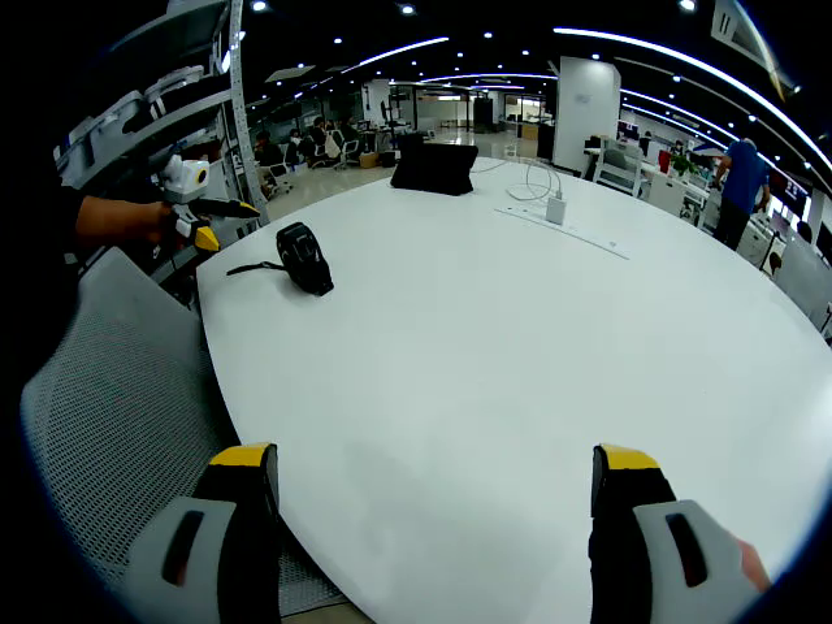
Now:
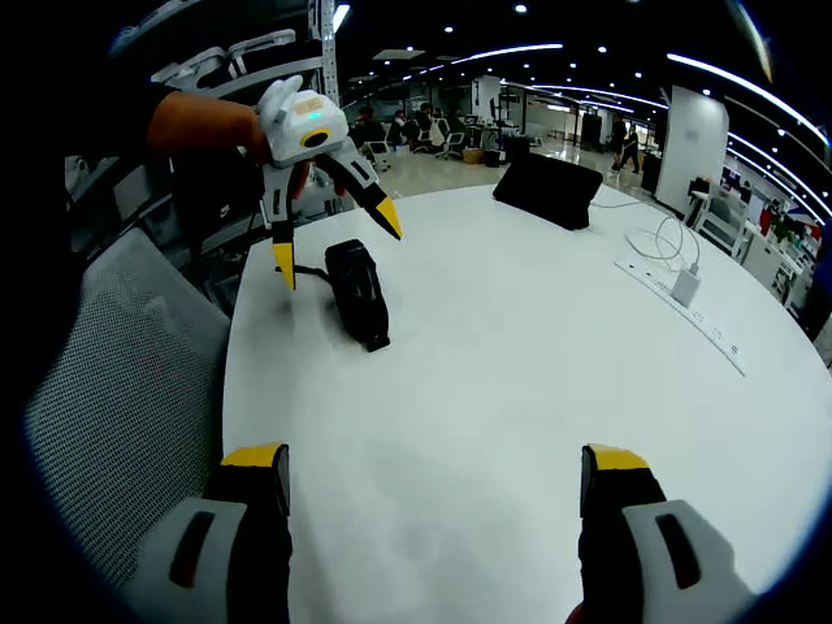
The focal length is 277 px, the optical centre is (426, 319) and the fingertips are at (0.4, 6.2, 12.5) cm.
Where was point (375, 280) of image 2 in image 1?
[316, 245]
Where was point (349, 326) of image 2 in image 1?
[302, 285]
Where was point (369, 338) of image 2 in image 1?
[319, 287]
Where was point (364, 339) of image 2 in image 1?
[316, 290]
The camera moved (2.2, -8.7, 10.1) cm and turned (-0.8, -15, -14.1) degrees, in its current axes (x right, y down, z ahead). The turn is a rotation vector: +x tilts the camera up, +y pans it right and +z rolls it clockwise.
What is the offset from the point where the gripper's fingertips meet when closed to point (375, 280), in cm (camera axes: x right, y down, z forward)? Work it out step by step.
In image 1: (316, 245)
Lens distortion: too large to triangulate
Depth by eye ≈ 25.3 cm
Right of the camera ≈ -4.8 cm
Down from the camera ≈ -3.7 cm
From the fingertips = (right, down, depth) − fingertips = (-4.8, -3.7, 25.3) − (0.4, 6.2, 12.5) = (-5.2, -9.9, 12.8) cm
Between the fingers? no
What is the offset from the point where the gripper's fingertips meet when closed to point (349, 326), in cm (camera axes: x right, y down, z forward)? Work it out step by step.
In image 1: (302, 285)
Lens distortion: too large to triangulate
Depth by eye ≈ 27.1 cm
Right of the camera ≈ -7.8 cm
Down from the camera ≈ 0.7 cm
From the fingertips = (right, down, depth) − fingertips = (-7.8, 0.7, 27.1) − (0.4, 6.2, 12.5) = (-8.2, -5.5, 14.6) cm
Between the fingers? no
